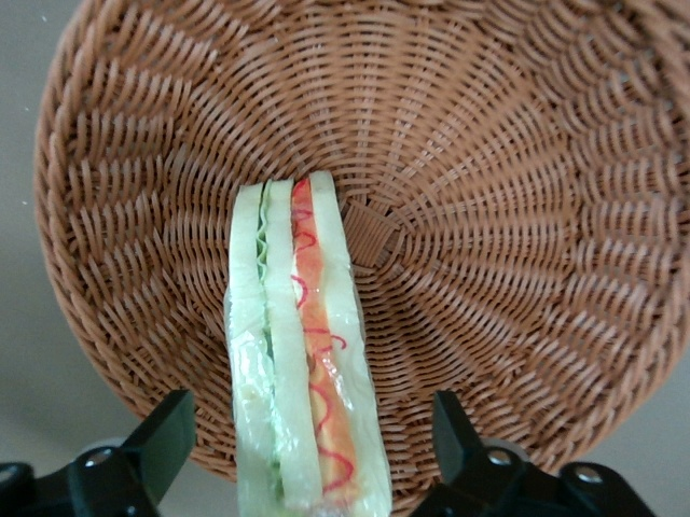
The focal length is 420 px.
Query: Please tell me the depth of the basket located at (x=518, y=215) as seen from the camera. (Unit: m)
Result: The depth is 0.211 metres.
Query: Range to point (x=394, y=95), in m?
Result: Maybe 0.200 metres.
